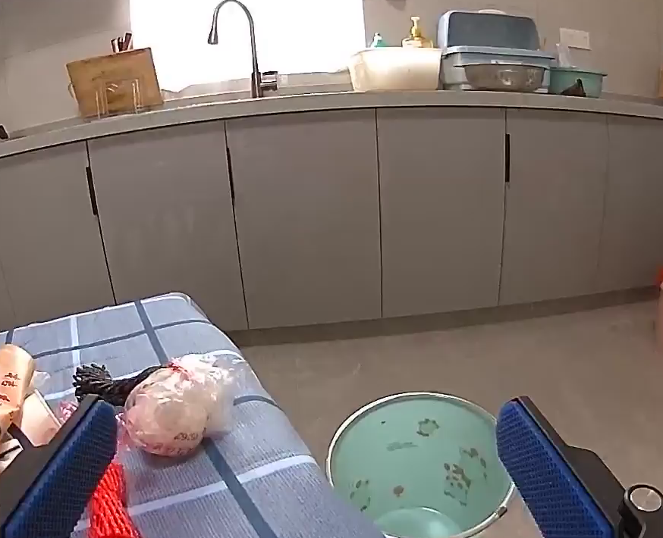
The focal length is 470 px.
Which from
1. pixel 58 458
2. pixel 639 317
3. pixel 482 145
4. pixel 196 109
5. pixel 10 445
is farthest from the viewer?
pixel 639 317

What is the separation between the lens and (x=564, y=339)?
1.42 metres

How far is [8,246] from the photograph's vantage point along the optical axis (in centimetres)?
129.0

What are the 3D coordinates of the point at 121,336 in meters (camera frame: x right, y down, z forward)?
(-0.278, 0.090, 0.574)

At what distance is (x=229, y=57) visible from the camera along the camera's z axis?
5.516ft

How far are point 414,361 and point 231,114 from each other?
896 mm

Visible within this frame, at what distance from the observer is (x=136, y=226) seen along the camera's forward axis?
1318 mm

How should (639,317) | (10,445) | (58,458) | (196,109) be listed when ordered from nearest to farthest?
1. (58,458)
2. (10,445)
3. (196,109)
4. (639,317)

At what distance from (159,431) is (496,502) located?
1.301 feet

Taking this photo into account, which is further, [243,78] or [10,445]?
[243,78]

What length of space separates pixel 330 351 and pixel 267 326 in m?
0.21

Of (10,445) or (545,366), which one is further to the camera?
(545,366)

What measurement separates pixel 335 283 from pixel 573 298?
0.89 metres

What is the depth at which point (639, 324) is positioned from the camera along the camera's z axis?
144.6cm

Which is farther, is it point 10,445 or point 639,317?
point 639,317

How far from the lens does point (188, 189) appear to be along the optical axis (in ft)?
4.25

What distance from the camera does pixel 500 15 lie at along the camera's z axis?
150.4 centimetres

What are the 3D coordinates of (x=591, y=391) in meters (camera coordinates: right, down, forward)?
(0.741, 0.344, 1.152)

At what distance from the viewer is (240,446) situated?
0.38 metres

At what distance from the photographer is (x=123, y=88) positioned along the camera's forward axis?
1.54m

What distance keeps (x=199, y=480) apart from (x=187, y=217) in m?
1.08

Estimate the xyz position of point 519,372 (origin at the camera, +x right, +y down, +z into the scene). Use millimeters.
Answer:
(557, 303, 1284)

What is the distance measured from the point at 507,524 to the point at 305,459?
626 mm
